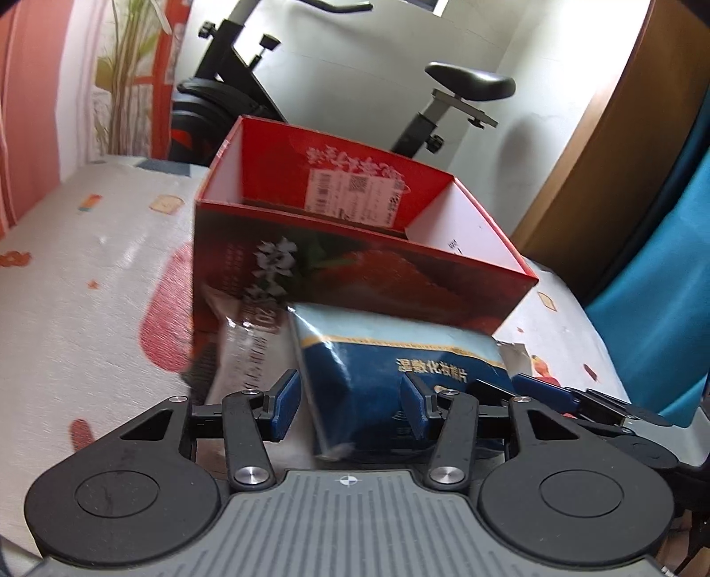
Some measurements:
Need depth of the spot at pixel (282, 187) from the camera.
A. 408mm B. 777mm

A

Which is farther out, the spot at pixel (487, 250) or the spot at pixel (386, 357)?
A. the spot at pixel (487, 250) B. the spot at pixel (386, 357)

A

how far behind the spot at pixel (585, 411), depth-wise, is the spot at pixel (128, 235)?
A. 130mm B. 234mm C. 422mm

A

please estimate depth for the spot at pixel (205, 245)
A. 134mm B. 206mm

B

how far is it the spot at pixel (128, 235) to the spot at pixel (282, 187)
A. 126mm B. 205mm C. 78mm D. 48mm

B

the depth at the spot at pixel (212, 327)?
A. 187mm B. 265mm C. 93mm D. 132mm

B

